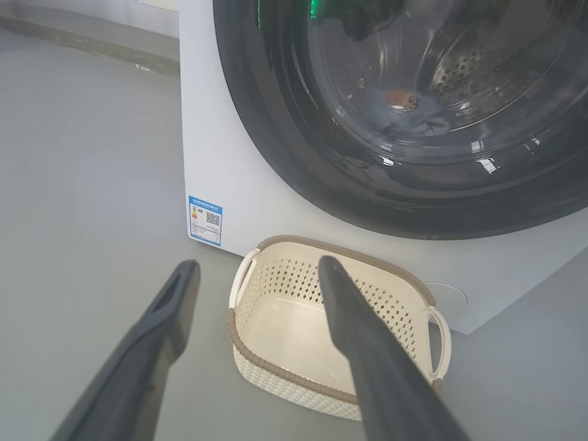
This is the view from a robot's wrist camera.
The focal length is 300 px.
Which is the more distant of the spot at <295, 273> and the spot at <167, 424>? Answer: spot at <295, 273>
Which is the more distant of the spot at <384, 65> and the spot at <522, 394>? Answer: spot at <522, 394>
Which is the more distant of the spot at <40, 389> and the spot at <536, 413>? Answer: spot at <536, 413>
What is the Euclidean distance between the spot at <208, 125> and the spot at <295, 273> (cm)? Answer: 29.3
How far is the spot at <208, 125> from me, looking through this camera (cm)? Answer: 41.7
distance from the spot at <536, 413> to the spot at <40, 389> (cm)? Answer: 77.1
